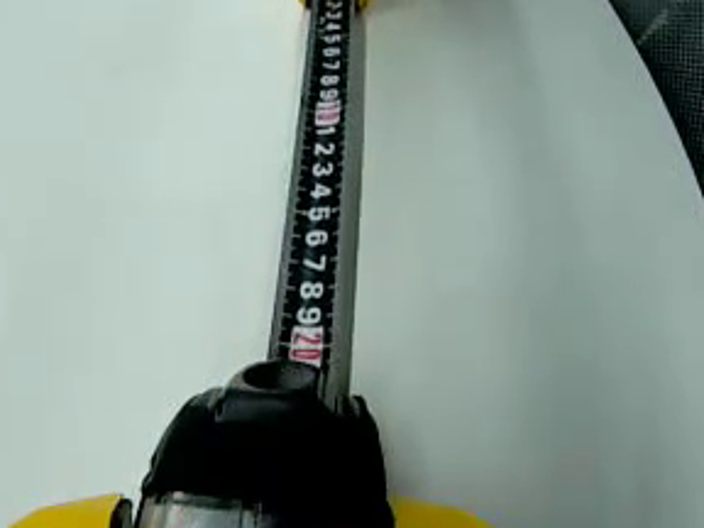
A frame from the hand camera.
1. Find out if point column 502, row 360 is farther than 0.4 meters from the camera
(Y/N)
N
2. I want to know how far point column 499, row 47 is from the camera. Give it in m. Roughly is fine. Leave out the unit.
0.26
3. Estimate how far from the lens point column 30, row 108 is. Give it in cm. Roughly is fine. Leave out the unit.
23
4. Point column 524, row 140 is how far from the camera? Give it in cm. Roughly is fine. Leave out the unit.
23
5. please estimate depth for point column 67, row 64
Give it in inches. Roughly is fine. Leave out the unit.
10
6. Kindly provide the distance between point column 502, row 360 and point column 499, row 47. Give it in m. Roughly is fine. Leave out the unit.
0.17
